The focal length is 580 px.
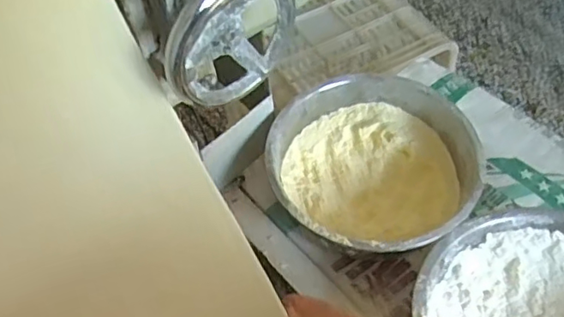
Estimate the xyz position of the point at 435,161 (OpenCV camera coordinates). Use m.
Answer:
(0.177, 0.003, 0.673)

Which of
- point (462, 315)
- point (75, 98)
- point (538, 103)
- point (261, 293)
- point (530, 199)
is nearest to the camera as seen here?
point (75, 98)

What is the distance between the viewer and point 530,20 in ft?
5.616

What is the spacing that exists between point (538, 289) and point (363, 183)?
21.3 cm

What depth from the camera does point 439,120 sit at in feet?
2.198

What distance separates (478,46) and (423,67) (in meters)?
0.959

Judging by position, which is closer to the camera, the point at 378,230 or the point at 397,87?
the point at 378,230

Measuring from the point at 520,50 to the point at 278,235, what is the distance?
4.119 ft

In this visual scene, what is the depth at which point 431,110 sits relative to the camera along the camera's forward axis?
0.673 m

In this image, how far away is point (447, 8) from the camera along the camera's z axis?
1.753 meters

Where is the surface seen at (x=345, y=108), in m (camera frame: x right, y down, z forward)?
(0.077, -0.061, 0.714)

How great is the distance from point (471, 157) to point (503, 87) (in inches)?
40.44

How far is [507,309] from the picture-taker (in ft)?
1.892

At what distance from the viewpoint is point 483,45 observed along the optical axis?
1.654 meters

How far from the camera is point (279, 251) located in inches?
24.63

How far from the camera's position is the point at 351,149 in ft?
2.280

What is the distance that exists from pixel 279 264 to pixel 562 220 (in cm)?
28.5

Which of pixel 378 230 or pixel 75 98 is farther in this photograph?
pixel 378 230

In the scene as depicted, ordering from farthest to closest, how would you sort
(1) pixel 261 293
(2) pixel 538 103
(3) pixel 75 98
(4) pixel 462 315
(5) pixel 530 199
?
(2) pixel 538 103
(5) pixel 530 199
(4) pixel 462 315
(1) pixel 261 293
(3) pixel 75 98

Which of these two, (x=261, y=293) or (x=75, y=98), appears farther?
(x=261, y=293)

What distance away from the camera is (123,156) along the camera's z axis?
38.8cm

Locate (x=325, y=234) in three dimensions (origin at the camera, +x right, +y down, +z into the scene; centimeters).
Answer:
(4.2, 7.3, 56.1)

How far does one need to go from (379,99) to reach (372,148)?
0.201 feet
